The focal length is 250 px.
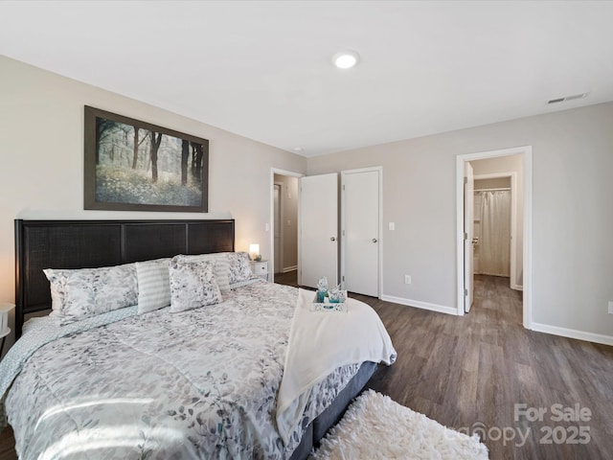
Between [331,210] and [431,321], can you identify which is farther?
[331,210]

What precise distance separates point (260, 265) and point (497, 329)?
2978 millimetres

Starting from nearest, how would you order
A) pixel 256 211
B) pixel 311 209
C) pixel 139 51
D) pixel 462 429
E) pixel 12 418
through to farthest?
pixel 12 418
pixel 462 429
pixel 139 51
pixel 256 211
pixel 311 209

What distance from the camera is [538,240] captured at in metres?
2.83

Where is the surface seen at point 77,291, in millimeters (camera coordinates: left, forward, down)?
(1595, 1738, 430)

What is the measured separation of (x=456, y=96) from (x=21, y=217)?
3809 millimetres

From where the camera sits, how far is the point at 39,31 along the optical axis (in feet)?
5.20

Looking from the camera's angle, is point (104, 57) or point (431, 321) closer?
point (104, 57)

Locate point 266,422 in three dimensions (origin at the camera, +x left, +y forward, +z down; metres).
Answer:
(0.17, 1.09, 0.84)

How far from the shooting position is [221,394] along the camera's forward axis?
1031mm

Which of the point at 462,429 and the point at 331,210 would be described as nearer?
the point at 462,429

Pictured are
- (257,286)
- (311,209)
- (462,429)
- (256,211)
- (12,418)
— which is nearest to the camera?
(12,418)

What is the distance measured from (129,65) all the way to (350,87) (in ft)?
5.89

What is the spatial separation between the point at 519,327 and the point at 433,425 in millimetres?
2222

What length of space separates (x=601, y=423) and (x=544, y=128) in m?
2.76

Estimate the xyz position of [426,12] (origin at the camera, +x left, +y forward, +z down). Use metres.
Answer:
(-0.69, 1.44, -1.25)

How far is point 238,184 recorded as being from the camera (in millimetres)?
3451

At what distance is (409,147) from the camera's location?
12.0ft

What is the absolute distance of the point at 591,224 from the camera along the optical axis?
2.59 m

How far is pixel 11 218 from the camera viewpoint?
6.01 feet

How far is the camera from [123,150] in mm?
2340

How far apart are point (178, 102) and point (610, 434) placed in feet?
13.5

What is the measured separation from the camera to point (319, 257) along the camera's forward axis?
448 centimetres
